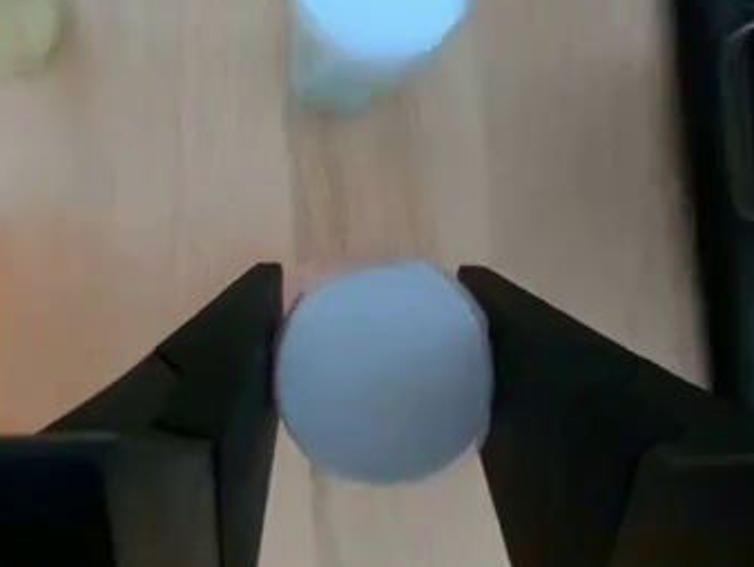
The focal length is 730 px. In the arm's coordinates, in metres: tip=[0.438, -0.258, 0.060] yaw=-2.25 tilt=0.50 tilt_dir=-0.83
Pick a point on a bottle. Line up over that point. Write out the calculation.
Bottle: at (387, 371)
Going straight down, the gripper lands at: (371, 310)
Error right in the image ~ -0.003 m
Error up in the image ~ -0.006 m
Image right, in the arm's axes = (cos(yaw), sin(yaw)) = (cos(-2.25), sin(-2.25)) = (-0.628, -0.778)
Image up, in the arm's axes = (-sin(yaw), cos(yaw)) = (0.778, -0.628)
Move = error right * image right + error up * image up = -0.003 * (-0.628, -0.778) + (-0.006) * (0.778, -0.628) = (-0.003, 0.006) m
Goal = tip + move = (0.438, -0.258) + (-0.003, 0.006) = (0.435, -0.252) m
Length of the move = sqrt((-0.003)**2 + 0.006**2) = 0.007 m
Lined up already (within 0.02 m)? 0.007 < 0.02, so yes
